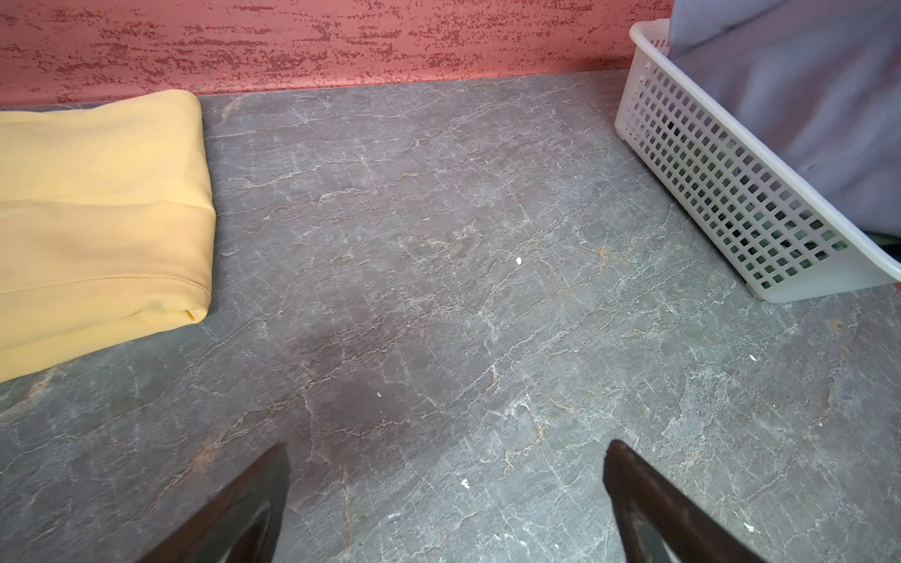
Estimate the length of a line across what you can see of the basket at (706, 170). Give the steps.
Real size ≈ 9.9 cm
Edges: (696, 223), (771, 149)
Size in pixels = √((771 - 696)² + (223 - 149)²) = 105 px
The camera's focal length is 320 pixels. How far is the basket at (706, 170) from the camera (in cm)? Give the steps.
Distance from the camera = focal length · real size / size in pixels = 320 · 9.9 / 105 = 30.2 cm
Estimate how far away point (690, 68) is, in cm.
35.0
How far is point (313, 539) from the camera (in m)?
0.184
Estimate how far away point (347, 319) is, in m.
0.252
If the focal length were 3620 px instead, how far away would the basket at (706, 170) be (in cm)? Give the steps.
Distance from the camera = focal length · real size / size in pixels = 3620 · 9.9 / 105 = 341.3 cm
